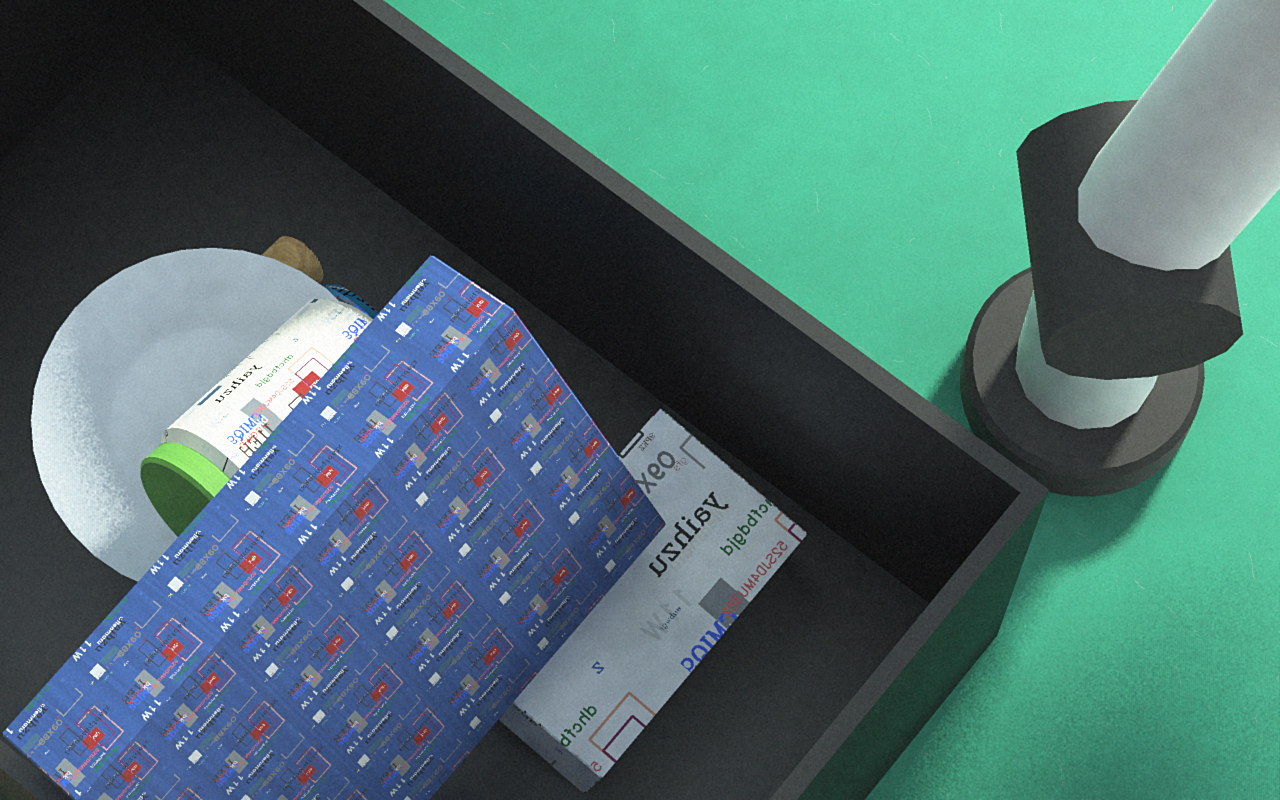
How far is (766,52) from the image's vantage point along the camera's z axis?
5.944ft

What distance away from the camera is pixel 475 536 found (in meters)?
1.48

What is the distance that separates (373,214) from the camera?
5.806 feet

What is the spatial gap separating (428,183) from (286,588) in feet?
1.21

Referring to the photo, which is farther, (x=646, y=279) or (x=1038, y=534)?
(x=1038, y=534)

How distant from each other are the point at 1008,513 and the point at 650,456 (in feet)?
0.76

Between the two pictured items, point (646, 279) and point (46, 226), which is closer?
point (646, 279)

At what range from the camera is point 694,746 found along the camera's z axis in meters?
1.66

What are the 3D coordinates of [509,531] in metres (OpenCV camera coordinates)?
(-0.061, 0.061, 1.499)

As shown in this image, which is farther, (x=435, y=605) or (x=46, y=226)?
(x=46, y=226)

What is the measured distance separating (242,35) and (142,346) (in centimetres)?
19.4

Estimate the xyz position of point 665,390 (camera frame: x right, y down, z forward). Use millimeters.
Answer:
(14, -5, 1711)

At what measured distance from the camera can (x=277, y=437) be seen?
1431 millimetres

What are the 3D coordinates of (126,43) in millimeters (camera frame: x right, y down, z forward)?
(-288, -200, 1808)

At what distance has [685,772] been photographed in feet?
5.42

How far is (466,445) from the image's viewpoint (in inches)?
56.87

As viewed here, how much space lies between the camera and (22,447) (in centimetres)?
171.8

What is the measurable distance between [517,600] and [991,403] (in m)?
0.31

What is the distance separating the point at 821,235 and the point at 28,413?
17.34 inches

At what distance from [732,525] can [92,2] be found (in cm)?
45.9

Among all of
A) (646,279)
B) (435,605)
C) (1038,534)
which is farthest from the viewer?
(1038,534)

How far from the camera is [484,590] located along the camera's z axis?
4.944ft

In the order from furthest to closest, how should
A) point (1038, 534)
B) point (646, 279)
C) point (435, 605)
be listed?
point (1038, 534)
point (646, 279)
point (435, 605)
